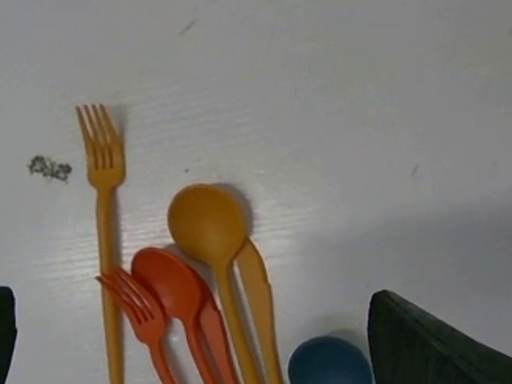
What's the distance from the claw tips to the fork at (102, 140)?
8.7 in
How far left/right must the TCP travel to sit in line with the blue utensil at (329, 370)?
2.5 in to the right
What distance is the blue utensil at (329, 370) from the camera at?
12.0 in
